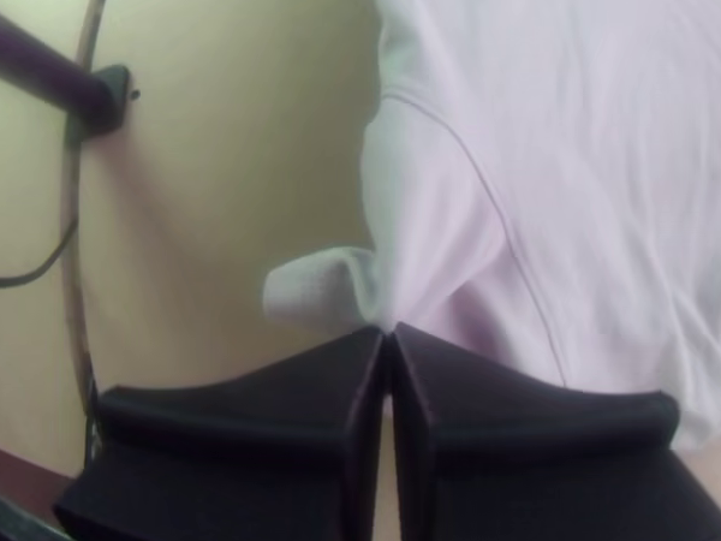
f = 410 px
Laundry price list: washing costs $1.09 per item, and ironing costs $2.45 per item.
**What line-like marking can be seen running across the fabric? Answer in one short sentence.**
A curved seam runs across the fabric.

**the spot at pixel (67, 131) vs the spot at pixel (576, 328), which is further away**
That's the spot at pixel (67, 131).

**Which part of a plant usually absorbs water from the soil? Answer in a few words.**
The roots

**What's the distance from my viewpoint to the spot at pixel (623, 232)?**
It's 17.8 cm away.

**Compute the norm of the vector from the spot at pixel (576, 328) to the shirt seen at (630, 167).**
Around 8.9 cm, point to point.

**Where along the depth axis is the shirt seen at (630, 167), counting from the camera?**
17.7 cm from the camera.

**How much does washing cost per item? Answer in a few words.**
$1.09 per item

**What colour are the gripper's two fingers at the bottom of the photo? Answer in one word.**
Black

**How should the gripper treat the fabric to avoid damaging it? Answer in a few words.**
Pinch gently and avoid yanking

